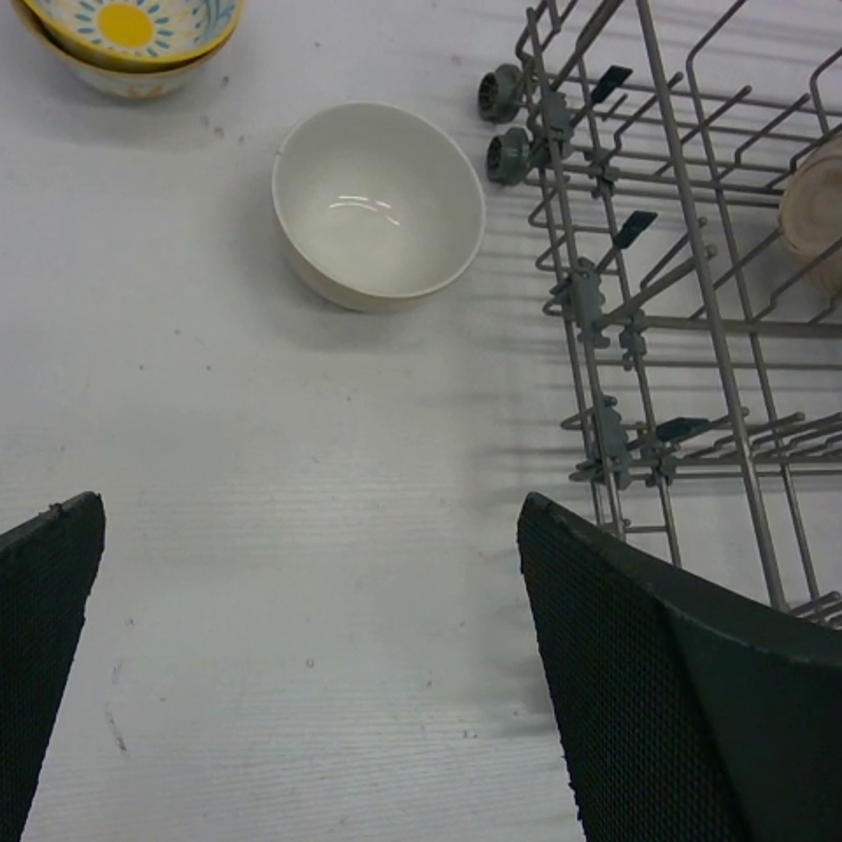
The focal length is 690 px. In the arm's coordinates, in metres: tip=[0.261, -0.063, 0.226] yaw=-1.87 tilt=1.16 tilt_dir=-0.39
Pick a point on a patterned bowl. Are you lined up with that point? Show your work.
Patterned bowl: at (128, 86)
Spot straight below the gripper: (228, 600)
Gap right in the picture ≈ -0.070 m
Gap up in the picture ≈ 0.264 m
Picture right, in the arm's axes = (cos(yaw), sin(yaw)) = (cos(-1.87), sin(-1.87)) = (-0.295, -0.956)
Picture up, in the arm's axes = (-sin(yaw), cos(yaw)) = (0.956, -0.295)
Move = gap right × picture right + gap up × picture up = -0.070 × (-0.295, -0.956) + 0.264 × (0.956, -0.295) = (0.273, -0.011) m
New position = tip + move = (0.261, -0.063) + (0.273, -0.011) = (0.534, -0.074) m
Length of the move = √(0.273² + (-0.011)²) = 0.273 m
Lined up (within 0.02 m)? 0.273 ≥ 0.02, so no
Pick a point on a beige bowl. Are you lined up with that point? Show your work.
Beige bowl: at (839, 197)
Spot straight below the gripper: (228, 600)
Gap right in the picture ≈ 0.327 m
Gap up in the picture ≈ 0.221 m
Picture right, in the arm's axes = (cos(yaw), sin(yaw)) = (cos(-1.87), sin(-1.87)) = (-0.295, -0.956)
Picture up, in the arm's axes = (-sin(yaw), cos(yaw)) = (0.956, -0.295)
Move = gap right × picture right + gap up × picture up = 0.327 × (-0.295, -0.956) + 0.221 × (0.956, -0.295) = (0.115, -0.378) m
New position = tip + move = (0.261, -0.063) + (0.115, -0.378) = (0.376, -0.441) m
Length of the move = √(0.115² + (-0.378)²) = 0.395 m
Lined up (within 0.02 m)? 0.395 ≥ 0.02, so no
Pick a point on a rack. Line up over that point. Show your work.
Rack: at (648, 179)
Spot straight below the gripper: (228, 600)
Gap right in the picture ≈ 0.272 m
Gap up in the picture ≈ 0.285 m
Picture right, in the arm's axes = (cos(yaw), sin(yaw)) = (cos(-1.87), sin(-1.87)) = (-0.295, -0.956)
Picture up, in the arm's axes = (-sin(yaw), cos(yaw)) = (0.956, -0.295)
Move = gap right × picture right + gap up × picture up = 0.272 × (-0.295, -0.956) + 0.285 × (0.956, -0.295) = (0.192, -0.344) m
New position = tip + move = (0.261, -0.063) + (0.192, -0.344) = (0.453, -0.407) m
Length of the move = √(0.192² + (-0.344)²) = 0.394 m
Lined up before moving (within 0.02 m)? 0.394 ≥ 0.02, so no
